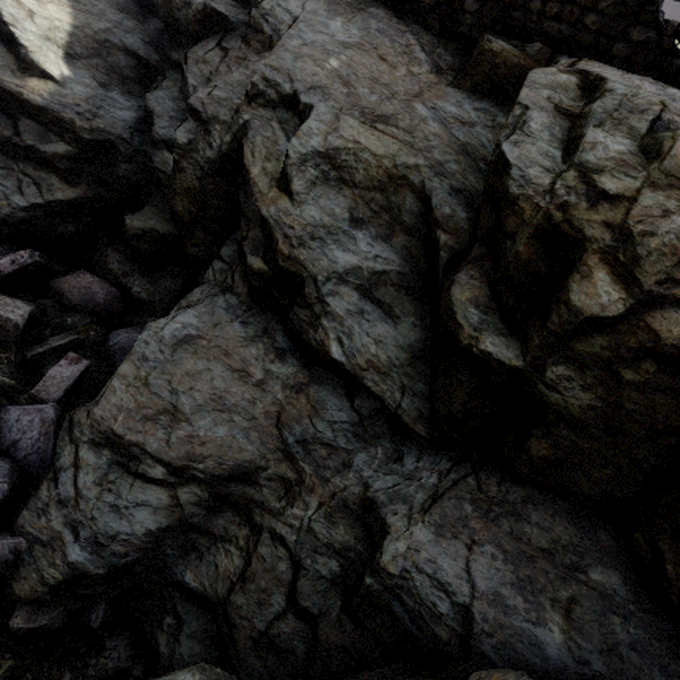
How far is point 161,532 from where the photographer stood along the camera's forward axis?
17.0ft

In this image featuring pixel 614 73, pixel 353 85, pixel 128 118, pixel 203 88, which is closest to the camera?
pixel 614 73

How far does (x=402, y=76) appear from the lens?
681 centimetres

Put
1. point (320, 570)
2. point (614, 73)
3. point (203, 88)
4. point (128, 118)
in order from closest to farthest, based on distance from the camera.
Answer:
1. point (320, 570)
2. point (614, 73)
3. point (203, 88)
4. point (128, 118)

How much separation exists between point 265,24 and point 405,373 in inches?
227

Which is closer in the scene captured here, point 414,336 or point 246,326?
point 414,336

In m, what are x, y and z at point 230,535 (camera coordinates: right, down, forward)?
(-1.13, 2.07, 5.18)

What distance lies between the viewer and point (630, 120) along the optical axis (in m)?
4.05

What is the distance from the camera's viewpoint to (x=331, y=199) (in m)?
6.08

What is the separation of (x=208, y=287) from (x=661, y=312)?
5.23 meters

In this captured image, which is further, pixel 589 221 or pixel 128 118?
pixel 128 118

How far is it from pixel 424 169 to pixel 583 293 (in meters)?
2.95

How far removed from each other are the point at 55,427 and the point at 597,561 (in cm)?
601

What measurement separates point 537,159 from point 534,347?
1563 millimetres

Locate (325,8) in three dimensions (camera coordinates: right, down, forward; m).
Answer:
(-0.15, -4.53, 7.72)

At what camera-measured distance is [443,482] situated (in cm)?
465

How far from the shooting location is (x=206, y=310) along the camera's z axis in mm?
6353

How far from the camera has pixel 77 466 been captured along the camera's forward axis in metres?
5.46

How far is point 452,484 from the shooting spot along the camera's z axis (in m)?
4.59

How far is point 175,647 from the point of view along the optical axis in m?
4.88

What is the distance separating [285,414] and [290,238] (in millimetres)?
1980

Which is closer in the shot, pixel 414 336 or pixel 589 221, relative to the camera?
pixel 589 221

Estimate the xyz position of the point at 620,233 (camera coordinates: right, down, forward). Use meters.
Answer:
(2.01, -0.74, 3.53)
